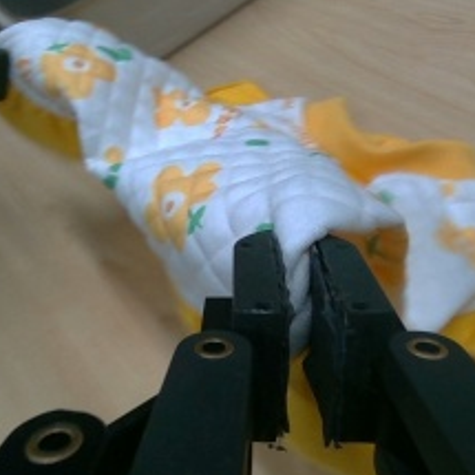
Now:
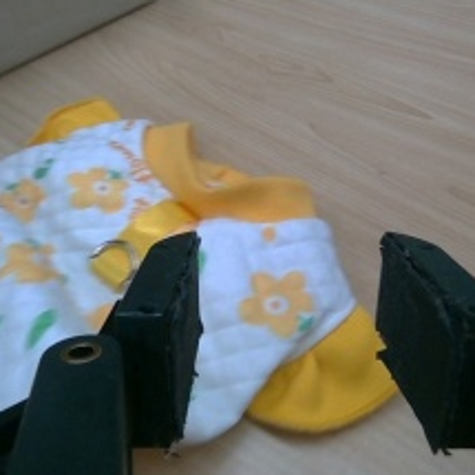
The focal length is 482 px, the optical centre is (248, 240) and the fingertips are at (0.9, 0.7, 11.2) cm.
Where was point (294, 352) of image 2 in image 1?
out of view
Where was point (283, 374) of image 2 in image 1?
[472, 320]
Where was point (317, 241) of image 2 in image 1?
out of view
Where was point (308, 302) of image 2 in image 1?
out of view
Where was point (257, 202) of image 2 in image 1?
[425, 162]
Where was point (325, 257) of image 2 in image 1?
out of view
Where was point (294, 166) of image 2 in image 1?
[462, 126]
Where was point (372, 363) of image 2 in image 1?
out of view
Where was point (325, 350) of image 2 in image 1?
out of view
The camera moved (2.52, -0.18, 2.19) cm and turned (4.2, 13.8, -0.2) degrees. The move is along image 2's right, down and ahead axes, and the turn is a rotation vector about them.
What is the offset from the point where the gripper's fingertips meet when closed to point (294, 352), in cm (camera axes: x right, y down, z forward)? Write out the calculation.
In image 1: out of view, so can't triangulate
Depth ≈ 18.1 cm
Right of the camera = (x − centre x) × depth / focal length = (294 − 248) × 18.1 / 482 = 1.7 cm
Down from the camera = (y − centre y) × depth / focal length = (352 − 240) × 18.1 / 482 = 4.2 cm
From the fingertips = (right, down, depth) − fingertips = (1.7, 4.2, 18.1) − (0.9, 0.7, 11.2) = (0.8, 3.5, 6.9) cm
Is that point where the fingertips would close? no
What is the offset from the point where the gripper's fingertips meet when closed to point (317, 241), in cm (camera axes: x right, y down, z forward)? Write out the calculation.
In image 1: out of view, so can't triangulate
Depth ≈ 20.4 cm
Right of the camera = (x − centre x) × depth / focal length = (317 − 248) × 20.4 / 482 = 2.9 cm
Down from the camera = (y − centre y) × depth / focal length = (241 − 240) × 20.4 / 482 = 0.0 cm
From the fingertips = (right, down, depth) − fingertips = (2.9, 0.0, 20.4) − (0.9, 0.7, 11.2) = (2.0, -0.7, 9.2) cm
Is that point where the fingertips would close? no
